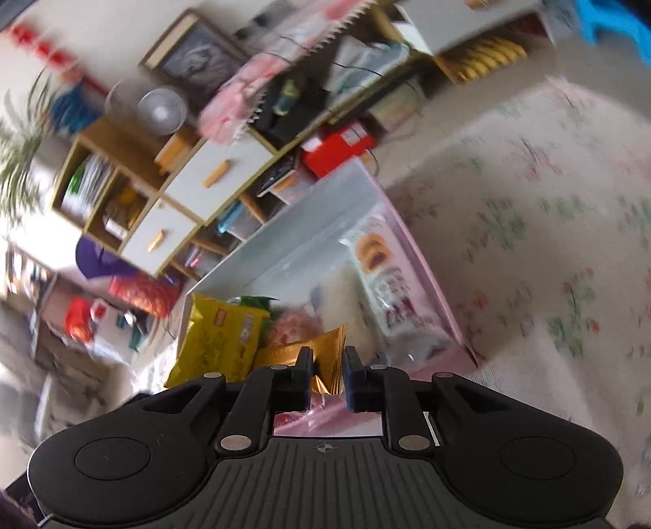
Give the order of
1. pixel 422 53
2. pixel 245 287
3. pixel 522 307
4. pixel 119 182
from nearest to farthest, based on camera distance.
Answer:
pixel 522 307, pixel 245 287, pixel 422 53, pixel 119 182

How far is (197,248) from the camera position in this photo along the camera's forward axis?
1.11 m

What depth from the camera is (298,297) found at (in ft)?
0.86

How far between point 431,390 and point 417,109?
3.126 feet

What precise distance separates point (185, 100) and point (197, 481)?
1041mm

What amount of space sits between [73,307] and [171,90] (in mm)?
1288

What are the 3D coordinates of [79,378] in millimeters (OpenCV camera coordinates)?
(-1881, 746, 1654)

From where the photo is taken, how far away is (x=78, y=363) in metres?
1.59

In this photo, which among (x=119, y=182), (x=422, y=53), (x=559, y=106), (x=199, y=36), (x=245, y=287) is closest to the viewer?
(x=559, y=106)

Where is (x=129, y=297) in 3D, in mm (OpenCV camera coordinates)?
(-928, 80, 1220)

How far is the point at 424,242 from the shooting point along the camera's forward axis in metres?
0.21

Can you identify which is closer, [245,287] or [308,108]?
[245,287]

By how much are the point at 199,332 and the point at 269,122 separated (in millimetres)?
754

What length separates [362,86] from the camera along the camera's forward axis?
70.3 cm

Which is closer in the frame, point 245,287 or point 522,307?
point 522,307

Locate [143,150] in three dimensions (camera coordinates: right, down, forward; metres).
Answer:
(-0.651, -0.465, 0.869)

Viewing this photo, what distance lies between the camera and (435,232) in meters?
0.21

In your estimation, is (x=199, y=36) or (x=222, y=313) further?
(x=199, y=36)

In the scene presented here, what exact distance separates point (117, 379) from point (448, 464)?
7.031 ft

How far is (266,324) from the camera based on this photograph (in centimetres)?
22.3

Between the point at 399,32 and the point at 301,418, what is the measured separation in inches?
35.73

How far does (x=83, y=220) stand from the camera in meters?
0.89

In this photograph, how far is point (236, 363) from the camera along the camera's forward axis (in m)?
0.20
